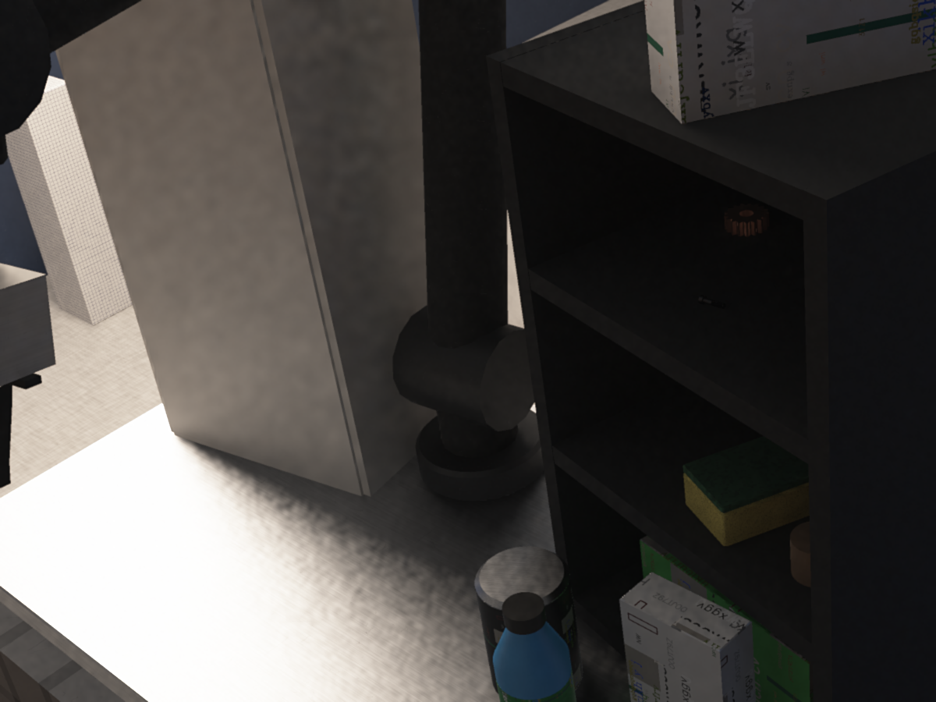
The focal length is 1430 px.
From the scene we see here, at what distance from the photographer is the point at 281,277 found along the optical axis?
129.9 cm

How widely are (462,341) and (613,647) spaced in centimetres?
31.3

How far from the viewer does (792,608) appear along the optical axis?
0.934 meters

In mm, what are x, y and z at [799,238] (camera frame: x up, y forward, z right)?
(81, 1025, 238)

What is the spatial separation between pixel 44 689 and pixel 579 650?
0.528 metres

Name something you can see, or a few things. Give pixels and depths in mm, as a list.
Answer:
- bottle (531, 655): 1001 mm

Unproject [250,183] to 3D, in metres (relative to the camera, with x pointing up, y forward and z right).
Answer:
(0.147, 1.257, -0.191)

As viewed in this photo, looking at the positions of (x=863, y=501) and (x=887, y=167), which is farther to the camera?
(x=863, y=501)

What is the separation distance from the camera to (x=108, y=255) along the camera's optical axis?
3661 mm

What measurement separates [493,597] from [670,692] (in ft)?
0.523

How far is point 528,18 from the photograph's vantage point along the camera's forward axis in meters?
5.038

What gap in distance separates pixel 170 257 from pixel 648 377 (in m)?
0.502

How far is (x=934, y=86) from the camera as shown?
0.827 metres

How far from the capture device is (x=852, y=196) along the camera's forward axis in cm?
73.4

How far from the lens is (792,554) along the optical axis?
37.33 inches

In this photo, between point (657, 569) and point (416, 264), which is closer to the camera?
point (657, 569)

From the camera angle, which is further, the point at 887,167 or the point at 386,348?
the point at 386,348

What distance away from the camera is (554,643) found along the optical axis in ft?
3.317
